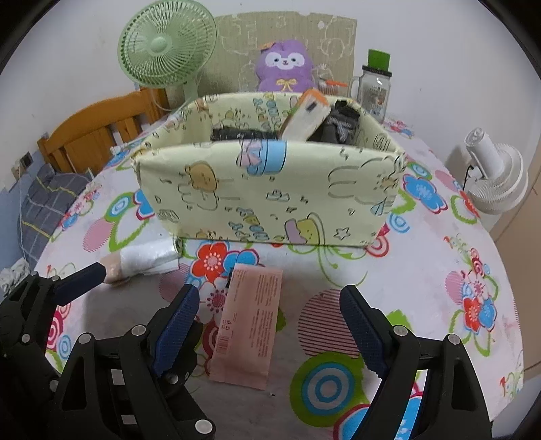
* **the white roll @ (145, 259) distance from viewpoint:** 16 cm
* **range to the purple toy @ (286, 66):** 36 cm
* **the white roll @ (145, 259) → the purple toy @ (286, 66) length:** 47 cm
